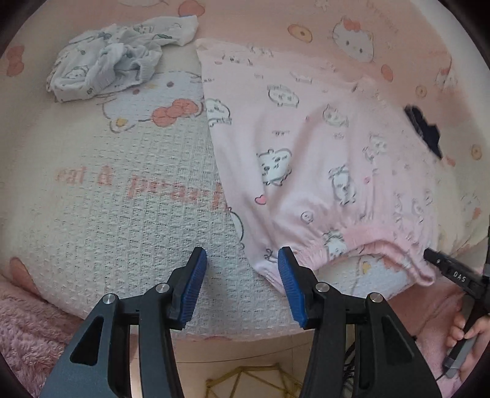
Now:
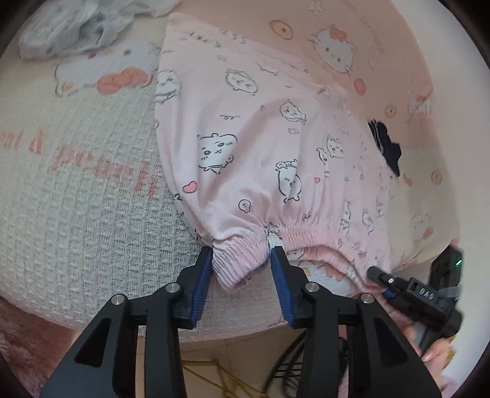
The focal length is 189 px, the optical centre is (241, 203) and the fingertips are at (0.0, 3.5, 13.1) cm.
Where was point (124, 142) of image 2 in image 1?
[194, 168]
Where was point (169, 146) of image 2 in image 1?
[235, 167]
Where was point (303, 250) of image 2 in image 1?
[363, 247]
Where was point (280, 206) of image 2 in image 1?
[338, 210]
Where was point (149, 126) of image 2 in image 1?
[213, 151]
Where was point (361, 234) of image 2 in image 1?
[413, 224]
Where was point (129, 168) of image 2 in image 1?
[203, 190]
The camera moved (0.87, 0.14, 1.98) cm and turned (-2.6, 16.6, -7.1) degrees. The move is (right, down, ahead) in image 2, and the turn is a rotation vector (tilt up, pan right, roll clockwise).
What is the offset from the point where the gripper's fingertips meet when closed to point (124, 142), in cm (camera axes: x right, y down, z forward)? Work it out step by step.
Match in image 1: (194, 168)
Lens distortion: too large to triangulate
Estimated depth ≈ 11.2 cm
Right of the camera ≈ -8.4 cm
Down from the camera ≈ -4.4 cm
Offset = (right, down, depth) - fingertips = (-8.4, -4.4, 11.2) - (0.0, 3.5, 13.1) = (-8.4, -7.9, -1.9) cm
Between the fingers? no
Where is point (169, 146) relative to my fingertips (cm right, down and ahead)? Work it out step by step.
Match in image 1: (235, 167)
Lens distortion: too large to triangulate
Estimated depth ≈ 12.0 cm
Right of the camera ≈ -5.0 cm
Down from the camera ≈ -4.0 cm
Offset = (right, down, depth) - fingertips = (-5.0, -4.0, 12.0) - (0.0, 3.5, 13.1) = (-5.0, -7.5, -1.1) cm
Between the fingers? no
